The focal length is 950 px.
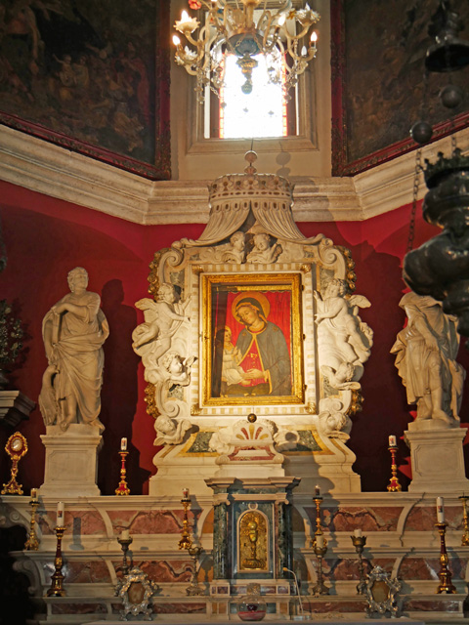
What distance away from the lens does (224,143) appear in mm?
11281

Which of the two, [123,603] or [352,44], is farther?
[352,44]

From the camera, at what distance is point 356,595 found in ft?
25.4

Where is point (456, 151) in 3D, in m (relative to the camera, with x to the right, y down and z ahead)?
(0.97, -0.70, 4.15)

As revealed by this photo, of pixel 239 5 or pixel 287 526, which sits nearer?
pixel 287 526

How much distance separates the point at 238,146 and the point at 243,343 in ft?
9.33

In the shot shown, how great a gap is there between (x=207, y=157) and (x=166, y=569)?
5.14 metres

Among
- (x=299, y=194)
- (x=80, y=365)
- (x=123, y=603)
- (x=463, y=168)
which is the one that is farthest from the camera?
(x=299, y=194)

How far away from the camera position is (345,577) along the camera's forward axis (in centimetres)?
796

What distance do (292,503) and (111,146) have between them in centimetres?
479

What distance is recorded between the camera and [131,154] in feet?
35.9

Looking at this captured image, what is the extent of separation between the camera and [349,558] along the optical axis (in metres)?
7.99

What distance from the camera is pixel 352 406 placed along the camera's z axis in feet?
30.3

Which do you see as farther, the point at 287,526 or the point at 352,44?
the point at 352,44

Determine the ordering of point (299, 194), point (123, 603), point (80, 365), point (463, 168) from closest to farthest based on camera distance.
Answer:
point (463, 168), point (123, 603), point (80, 365), point (299, 194)

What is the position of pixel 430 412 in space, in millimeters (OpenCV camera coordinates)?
(1822, 931, 8805)

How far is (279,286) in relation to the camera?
973 centimetres

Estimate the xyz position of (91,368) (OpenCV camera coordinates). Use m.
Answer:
(-1.37, 0.54, 9.07)

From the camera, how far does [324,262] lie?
9.79 meters

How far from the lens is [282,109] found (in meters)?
11.6

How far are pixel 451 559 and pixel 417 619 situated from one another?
1.96ft

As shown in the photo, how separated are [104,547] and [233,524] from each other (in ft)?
4.18

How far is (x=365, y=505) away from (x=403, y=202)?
3.63m
